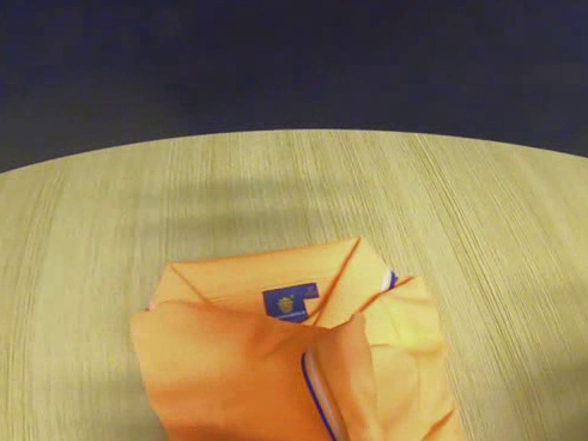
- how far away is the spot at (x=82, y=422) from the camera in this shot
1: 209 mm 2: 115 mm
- 1
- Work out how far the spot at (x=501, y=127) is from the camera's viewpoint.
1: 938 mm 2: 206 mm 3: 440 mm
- 3
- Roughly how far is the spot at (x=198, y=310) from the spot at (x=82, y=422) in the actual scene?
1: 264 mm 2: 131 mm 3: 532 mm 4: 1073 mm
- 2
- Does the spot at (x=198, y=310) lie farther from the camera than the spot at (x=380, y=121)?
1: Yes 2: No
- 2
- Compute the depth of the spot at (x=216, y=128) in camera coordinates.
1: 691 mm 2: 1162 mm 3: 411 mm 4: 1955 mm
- 3
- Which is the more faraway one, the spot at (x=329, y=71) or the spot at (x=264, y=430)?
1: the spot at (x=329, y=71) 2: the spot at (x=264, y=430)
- 1
